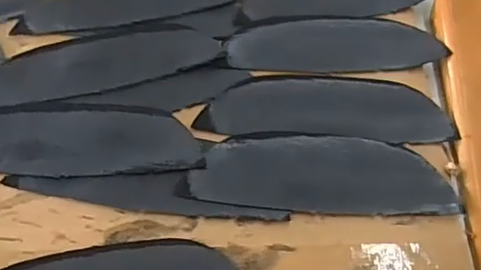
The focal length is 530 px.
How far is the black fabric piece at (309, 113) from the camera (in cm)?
32.0
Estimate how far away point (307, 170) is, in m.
0.287
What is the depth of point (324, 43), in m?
0.343
